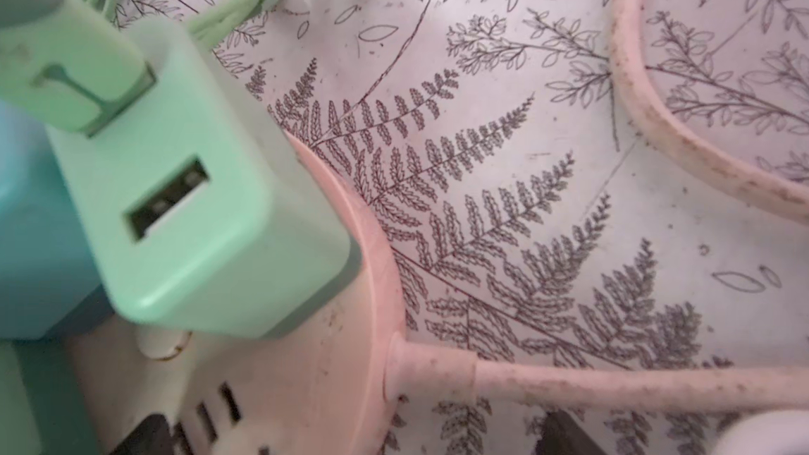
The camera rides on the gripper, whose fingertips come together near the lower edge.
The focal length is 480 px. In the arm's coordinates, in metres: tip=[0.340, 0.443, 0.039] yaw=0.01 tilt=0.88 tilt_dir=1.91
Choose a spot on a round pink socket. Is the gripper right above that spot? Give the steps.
Round pink socket: pixel (311, 349)
Going straight down, the gripper lands at: (352, 442)
Offset right in the picture ~ -0.007 m
Offset up in the picture ~ 0.016 m
Picture right, in the arm's axes = (cos(yaw), sin(yaw)) = (cos(0.01), sin(0.01)) = (1.000, 0.010)
Picture up, in the arm's axes = (-sin(yaw), cos(yaw)) = (-0.010, 1.000)
Move = offset right * picture right + offset up * picture up = -0.007 * (1.000, 0.010) + 0.016 * (-0.010, 1.000) = (-0.007, 0.016) m
Goal = tip + move = (0.340, 0.443) + (-0.007, 0.016) = (0.333, 0.459) m
Distance to move = sqrt((-0.007)**2 + 0.016**2) = 0.017 m
Lined up (within 0.02 m)? 0.017 < 0.02, so yes
